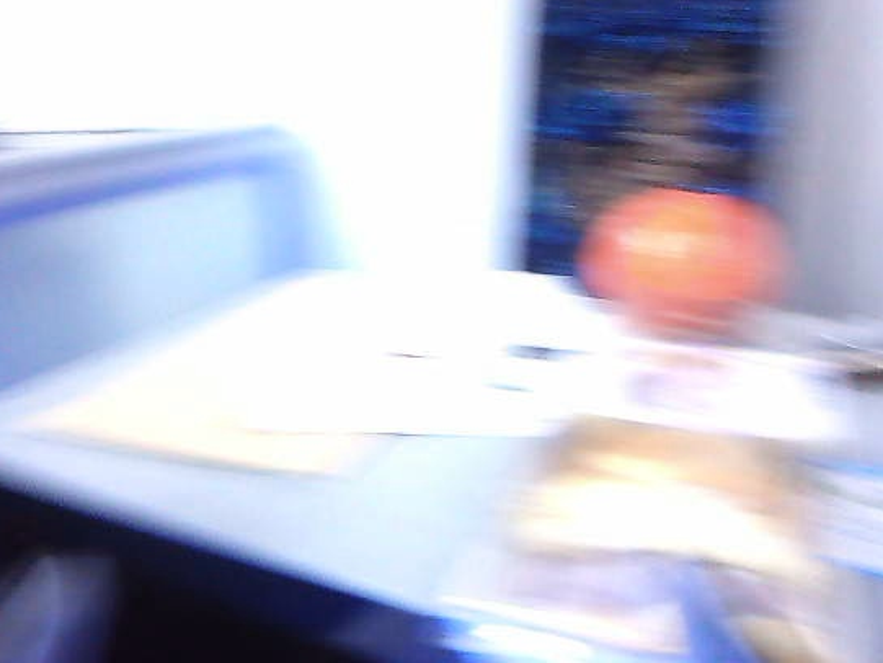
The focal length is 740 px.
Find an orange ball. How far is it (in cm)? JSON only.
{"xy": [684, 255], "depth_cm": 34.9}
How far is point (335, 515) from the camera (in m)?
0.246
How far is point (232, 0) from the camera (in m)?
0.853
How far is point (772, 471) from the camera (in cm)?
17.0
